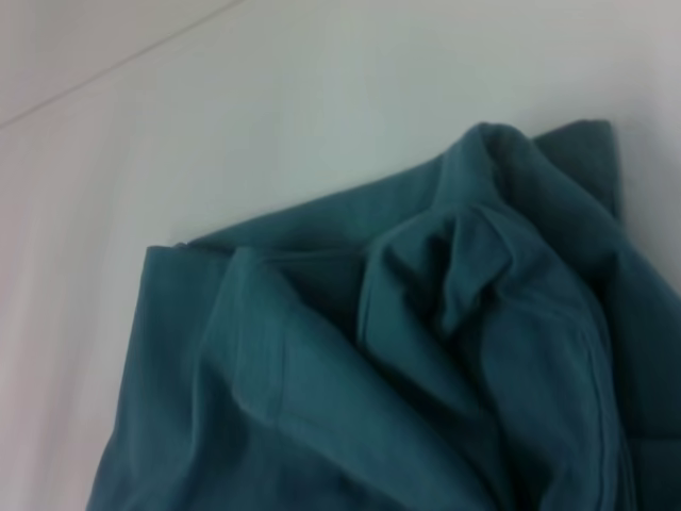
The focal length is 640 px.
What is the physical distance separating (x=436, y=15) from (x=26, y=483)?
0.366m

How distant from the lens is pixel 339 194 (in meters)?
0.293

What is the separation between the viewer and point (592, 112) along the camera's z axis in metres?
0.233

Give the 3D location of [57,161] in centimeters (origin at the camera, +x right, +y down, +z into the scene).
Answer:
(-22.1, -7.5, 49.7)

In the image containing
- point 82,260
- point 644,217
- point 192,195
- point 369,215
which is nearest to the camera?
point 644,217

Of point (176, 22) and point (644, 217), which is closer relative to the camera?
point (644, 217)

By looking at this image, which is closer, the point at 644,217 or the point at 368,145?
the point at 644,217

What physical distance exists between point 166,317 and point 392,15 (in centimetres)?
18.3

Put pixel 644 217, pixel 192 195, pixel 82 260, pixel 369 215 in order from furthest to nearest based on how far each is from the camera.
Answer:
pixel 82 260 → pixel 192 195 → pixel 369 215 → pixel 644 217

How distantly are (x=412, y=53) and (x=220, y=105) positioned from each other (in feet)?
0.443

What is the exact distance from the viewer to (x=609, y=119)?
22.8 centimetres

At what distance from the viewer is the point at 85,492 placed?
1.191 feet

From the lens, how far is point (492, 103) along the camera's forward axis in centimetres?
26.1

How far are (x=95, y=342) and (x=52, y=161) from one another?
7.13 inches

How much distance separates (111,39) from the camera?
1.617ft

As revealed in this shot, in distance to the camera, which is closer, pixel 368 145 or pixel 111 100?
pixel 368 145

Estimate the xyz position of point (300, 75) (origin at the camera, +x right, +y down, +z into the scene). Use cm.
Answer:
(-2.4, -9.7, 34.1)

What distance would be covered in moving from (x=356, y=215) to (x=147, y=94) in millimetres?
228

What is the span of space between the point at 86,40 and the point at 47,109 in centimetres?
6.6

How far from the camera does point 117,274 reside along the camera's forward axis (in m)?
0.401

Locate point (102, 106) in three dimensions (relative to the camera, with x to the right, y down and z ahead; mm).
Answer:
(-178, -111, 474)

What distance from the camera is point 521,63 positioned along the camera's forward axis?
25.7 centimetres

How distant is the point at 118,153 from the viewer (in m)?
0.442
